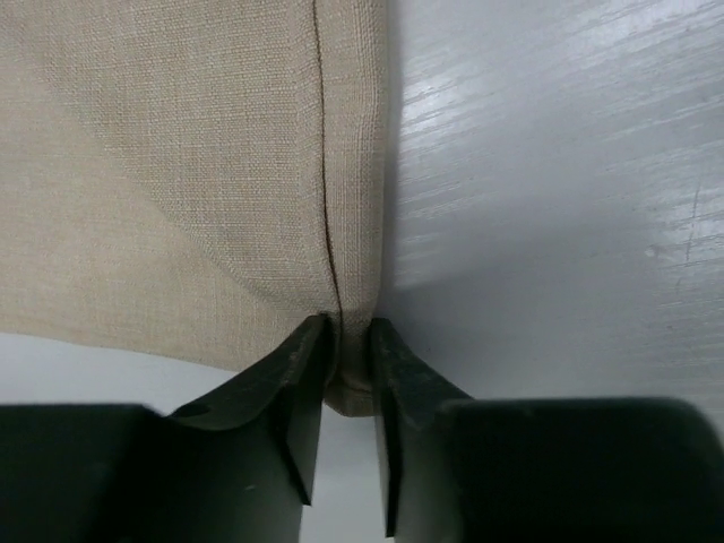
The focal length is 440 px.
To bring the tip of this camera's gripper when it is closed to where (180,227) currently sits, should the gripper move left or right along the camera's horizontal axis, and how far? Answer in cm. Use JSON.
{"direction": "left", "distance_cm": 6.2}

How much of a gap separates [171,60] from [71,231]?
0.288 ft

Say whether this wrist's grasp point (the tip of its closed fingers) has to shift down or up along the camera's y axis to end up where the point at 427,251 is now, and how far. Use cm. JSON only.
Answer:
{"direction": "up", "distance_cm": 2.4}

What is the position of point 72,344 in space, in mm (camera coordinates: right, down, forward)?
(-140, 32, 209)

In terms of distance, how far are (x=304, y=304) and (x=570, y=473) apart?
12.5 cm

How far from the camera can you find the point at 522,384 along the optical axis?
0.14 metres

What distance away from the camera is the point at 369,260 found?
0.14m

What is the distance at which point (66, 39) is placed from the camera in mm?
150

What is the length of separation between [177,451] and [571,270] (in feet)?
0.37

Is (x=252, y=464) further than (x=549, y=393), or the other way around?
(x=549, y=393)

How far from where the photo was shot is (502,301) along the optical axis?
13.3cm

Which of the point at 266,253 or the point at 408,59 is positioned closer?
the point at 408,59

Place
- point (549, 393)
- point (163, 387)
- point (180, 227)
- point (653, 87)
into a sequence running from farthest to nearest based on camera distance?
point (163, 387), point (180, 227), point (549, 393), point (653, 87)

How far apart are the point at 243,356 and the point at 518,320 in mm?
103

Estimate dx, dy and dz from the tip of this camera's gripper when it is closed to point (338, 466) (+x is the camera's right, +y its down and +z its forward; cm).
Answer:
(-0.5, 5.9, 2.7)

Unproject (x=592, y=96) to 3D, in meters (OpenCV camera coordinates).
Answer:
(0.057, -0.045, 0.109)

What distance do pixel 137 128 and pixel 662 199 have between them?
16.3 centimetres

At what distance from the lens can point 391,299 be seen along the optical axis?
14.6 centimetres

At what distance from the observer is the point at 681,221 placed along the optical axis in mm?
111

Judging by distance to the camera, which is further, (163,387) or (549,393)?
(163,387)

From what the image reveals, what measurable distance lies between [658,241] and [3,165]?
0.24 m

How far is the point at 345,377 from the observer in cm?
15.0

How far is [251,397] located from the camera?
0.265 feet

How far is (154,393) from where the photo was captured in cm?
20.0

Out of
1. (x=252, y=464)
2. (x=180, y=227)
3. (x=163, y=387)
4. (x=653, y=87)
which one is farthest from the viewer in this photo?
(x=163, y=387)

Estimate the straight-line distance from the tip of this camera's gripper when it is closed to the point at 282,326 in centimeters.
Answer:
2.6

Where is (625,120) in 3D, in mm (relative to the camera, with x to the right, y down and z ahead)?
(64, -39, 109)
